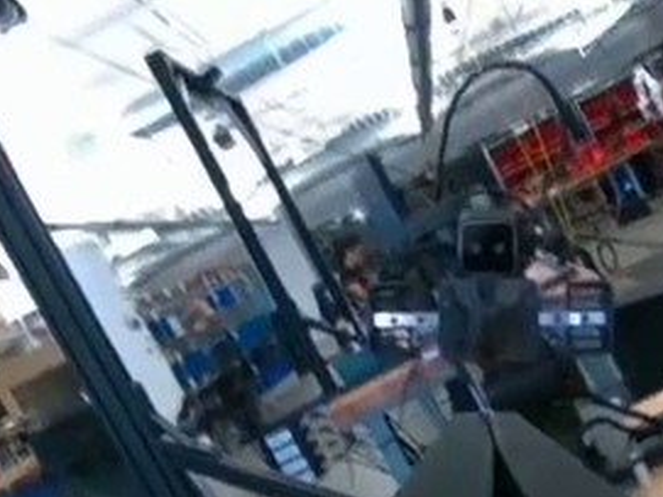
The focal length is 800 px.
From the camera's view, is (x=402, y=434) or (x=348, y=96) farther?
(x=348, y=96)

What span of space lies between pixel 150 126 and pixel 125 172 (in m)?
0.329

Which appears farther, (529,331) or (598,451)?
(598,451)

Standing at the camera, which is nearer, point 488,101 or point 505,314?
point 505,314

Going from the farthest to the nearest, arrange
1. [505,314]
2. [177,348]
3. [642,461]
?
[177,348], [642,461], [505,314]

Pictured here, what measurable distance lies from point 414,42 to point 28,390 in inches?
128.13

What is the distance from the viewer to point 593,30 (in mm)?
5623

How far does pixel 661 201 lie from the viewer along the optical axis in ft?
18.716

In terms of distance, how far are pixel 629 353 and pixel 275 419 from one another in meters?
1.254

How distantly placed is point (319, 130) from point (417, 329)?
4.749 meters

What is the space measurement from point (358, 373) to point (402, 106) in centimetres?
354.3

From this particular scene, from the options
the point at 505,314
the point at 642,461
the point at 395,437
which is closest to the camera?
the point at 505,314

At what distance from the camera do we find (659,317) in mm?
2484

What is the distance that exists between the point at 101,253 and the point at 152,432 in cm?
449.3

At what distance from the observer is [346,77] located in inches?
209.74

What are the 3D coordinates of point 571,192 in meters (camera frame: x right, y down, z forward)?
(1.767, -0.412, 5.662)

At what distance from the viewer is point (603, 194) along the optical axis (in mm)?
5708

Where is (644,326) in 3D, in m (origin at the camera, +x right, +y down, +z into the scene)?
(1.051, 0.260, 2.525)

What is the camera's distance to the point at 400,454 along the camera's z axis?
199.9 centimetres

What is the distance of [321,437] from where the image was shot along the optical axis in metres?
2.058

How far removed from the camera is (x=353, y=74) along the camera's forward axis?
5.327m

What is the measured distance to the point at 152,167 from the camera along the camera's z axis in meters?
5.212

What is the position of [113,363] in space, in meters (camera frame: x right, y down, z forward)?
(-0.206, 0.112, 0.778)
